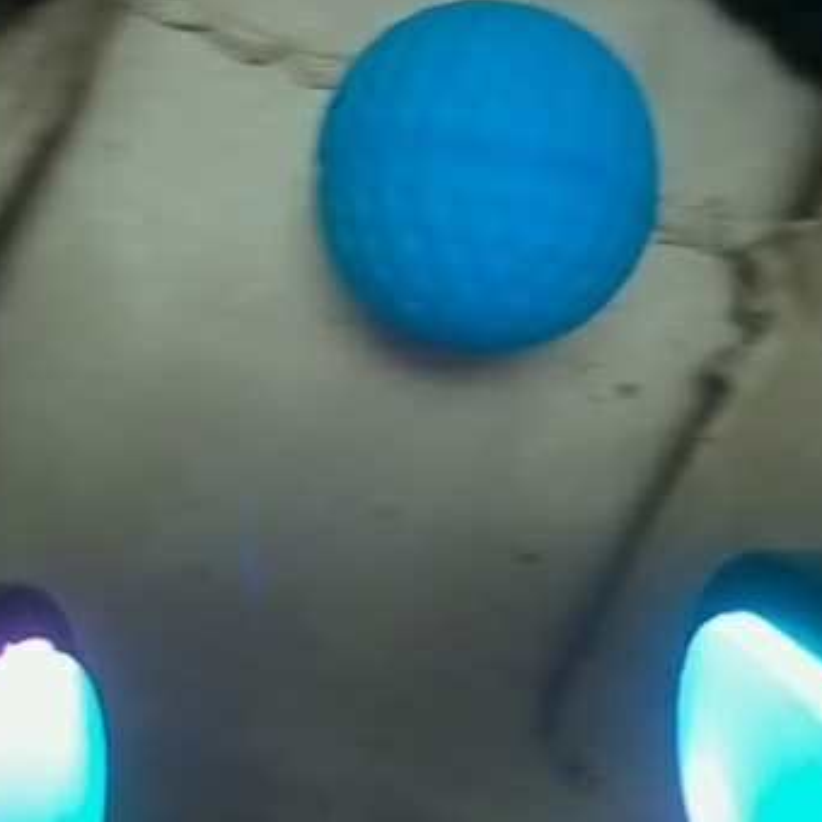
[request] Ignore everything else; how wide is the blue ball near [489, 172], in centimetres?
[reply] 4.2
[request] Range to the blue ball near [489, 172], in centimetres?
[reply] 9.1
